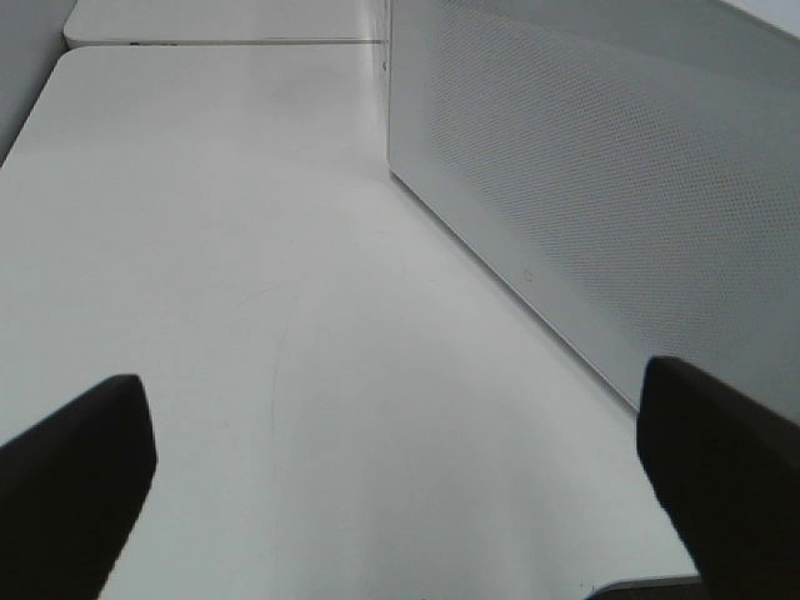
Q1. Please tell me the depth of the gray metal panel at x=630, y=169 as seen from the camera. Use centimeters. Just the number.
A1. 31.8

